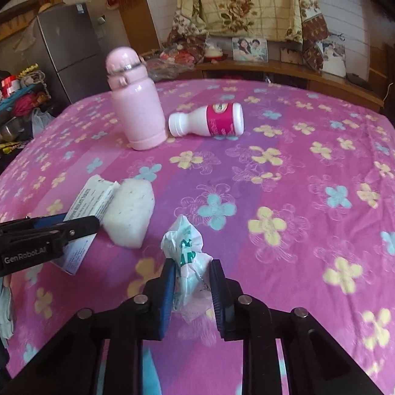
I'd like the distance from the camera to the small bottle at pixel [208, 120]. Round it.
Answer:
About 24 centimetres.
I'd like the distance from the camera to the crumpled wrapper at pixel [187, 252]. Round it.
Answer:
About 12 centimetres.
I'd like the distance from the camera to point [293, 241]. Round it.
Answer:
About 15 centimetres.
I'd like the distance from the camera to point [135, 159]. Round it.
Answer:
About 27 centimetres.
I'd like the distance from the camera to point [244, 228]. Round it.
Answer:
About 17 centimetres.
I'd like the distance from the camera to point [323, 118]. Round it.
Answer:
About 30 centimetres.
